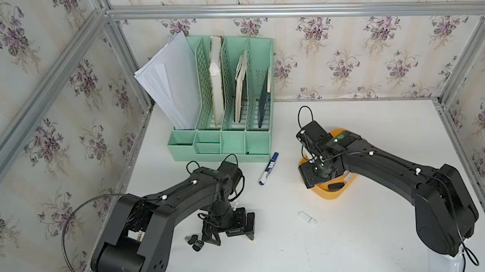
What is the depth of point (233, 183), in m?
0.787
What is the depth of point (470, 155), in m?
1.127
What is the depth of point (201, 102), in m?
1.086
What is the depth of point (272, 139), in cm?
110.5
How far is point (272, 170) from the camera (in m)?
1.025
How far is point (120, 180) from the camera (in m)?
1.056
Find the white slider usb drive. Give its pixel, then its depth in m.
(283, 251), 0.859 m
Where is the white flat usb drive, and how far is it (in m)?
(341, 218), 0.923 m
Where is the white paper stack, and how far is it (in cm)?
(171, 77), 97.1 cm
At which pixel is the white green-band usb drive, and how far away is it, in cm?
(311, 209), 93.0 cm
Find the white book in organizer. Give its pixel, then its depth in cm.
(216, 66), 94.5 cm
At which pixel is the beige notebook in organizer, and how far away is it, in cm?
(241, 68), 103.0 cm
